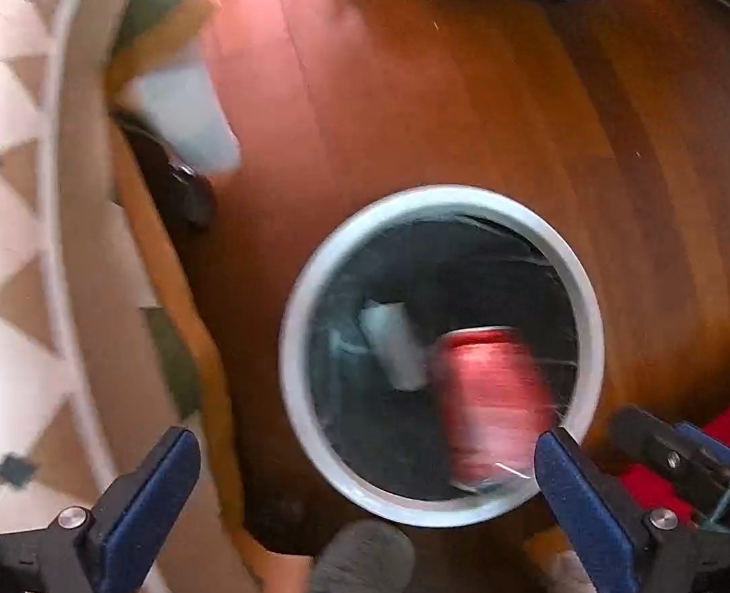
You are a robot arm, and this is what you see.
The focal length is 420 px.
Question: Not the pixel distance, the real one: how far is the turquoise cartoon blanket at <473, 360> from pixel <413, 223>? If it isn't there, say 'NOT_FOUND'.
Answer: NOT_FOUND

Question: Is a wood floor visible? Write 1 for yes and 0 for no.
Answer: 1

